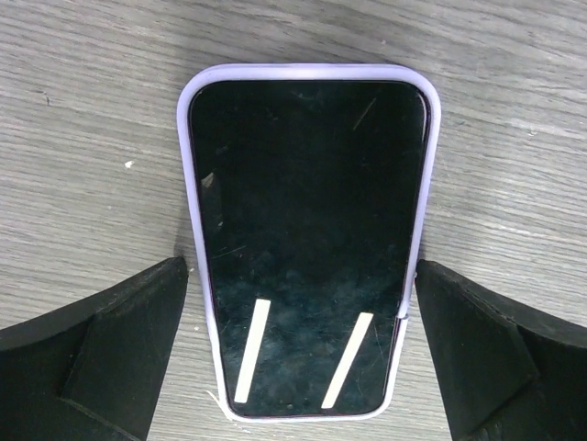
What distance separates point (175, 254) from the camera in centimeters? 14.9 centimeters
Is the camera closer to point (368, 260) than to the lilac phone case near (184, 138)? no
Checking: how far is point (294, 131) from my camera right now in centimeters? 11.7 centimeters
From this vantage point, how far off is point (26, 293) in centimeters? 15.8 centimeters
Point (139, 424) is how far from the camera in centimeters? 11.2 centimeters
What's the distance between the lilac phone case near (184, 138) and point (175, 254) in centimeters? 5.0 centimeters
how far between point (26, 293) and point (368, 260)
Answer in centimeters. 13.4 centimeters
